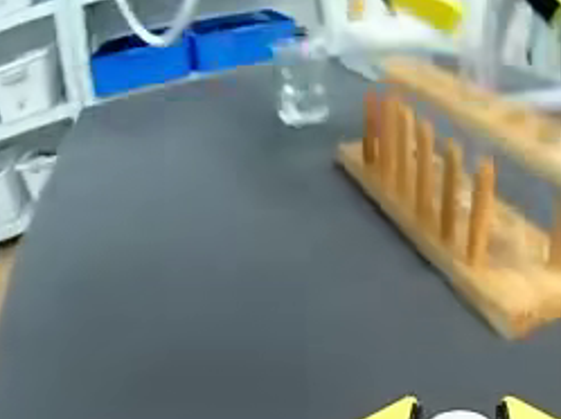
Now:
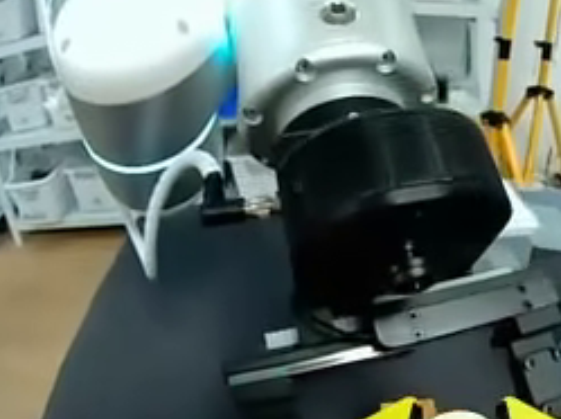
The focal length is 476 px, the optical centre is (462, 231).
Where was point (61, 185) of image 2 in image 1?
out of view
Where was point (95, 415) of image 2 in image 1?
[86, 203]
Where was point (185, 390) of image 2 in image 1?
[174, 163]
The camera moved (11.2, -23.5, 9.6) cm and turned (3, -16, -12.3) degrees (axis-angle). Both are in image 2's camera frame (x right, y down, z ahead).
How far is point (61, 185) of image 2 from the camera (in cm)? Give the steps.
Match in image 1: out of view, so can't triangulate
Depth by eye: about 156.1 cm
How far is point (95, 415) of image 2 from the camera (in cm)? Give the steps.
Match in image 1: (86, 203)
Lens distortion: too large to triangulate
Depth by eye: about 31.3 cm
